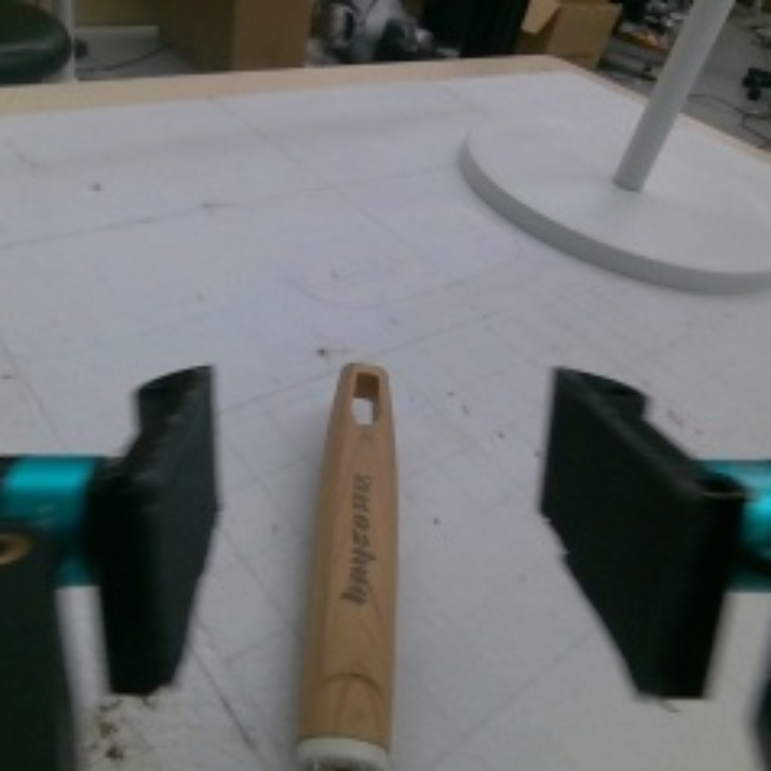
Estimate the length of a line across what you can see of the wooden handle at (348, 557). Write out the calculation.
True size ≈ 2.1 cm
Edges: (315, 557), (396, 559)
Size in pixels = sqrt((396 - 315)^2 + (559 - 557)^2) = 81 px
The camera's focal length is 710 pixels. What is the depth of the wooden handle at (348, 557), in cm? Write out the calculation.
Depth = focal length * true size / size in pixels = 710 * 2.1 / 81 = 18.4 cm
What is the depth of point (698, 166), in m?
0.492
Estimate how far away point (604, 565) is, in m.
0.088
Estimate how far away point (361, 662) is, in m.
0.164
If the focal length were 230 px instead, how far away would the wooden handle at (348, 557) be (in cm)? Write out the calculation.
Depth = focal length * true size / size in pixels = 230 * 2.1 / 81 = 6.0 cm
